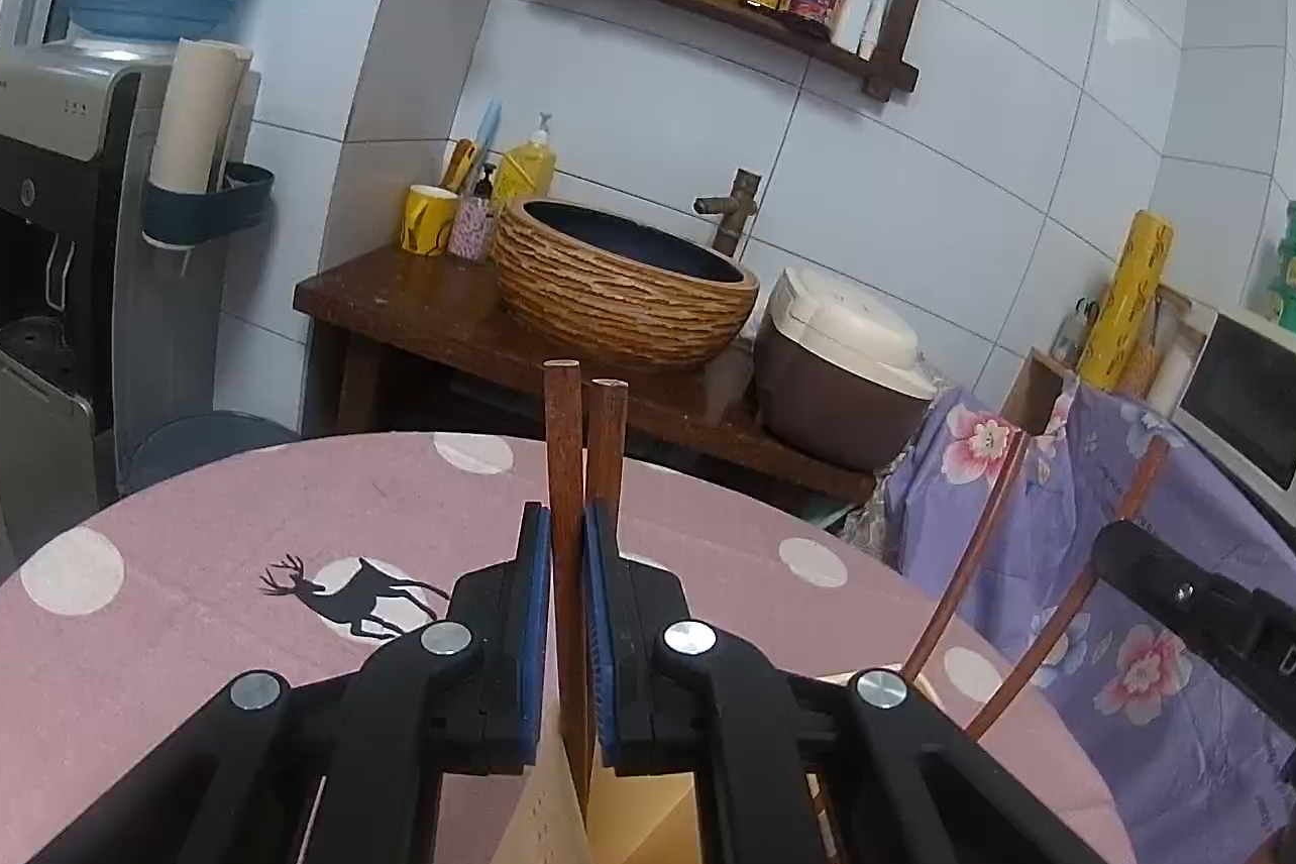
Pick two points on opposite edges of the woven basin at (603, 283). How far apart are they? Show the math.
Actual span: about 34.3 cm
Opposite edges: (494, 247), (739, 328)
Apparent span = sqrt((739 - 494)^2 + (328 - 247)^2) = 258 px
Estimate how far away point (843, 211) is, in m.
1.050
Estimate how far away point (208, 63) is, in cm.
50.9
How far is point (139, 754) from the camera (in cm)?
18.8
